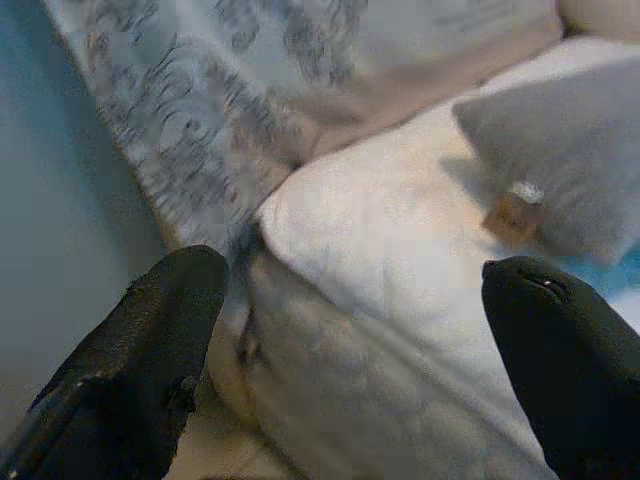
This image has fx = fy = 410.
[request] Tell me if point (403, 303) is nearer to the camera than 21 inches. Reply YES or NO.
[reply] YES
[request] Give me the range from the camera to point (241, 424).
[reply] ~32.1 inches
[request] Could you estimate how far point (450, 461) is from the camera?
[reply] ~15.9 inches
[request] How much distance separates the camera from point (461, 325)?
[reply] ~14.9 inches
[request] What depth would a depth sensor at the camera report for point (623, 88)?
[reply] ~14.2 inches
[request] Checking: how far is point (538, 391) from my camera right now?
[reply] ~3.1 inches
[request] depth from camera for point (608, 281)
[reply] ~14.8 inches
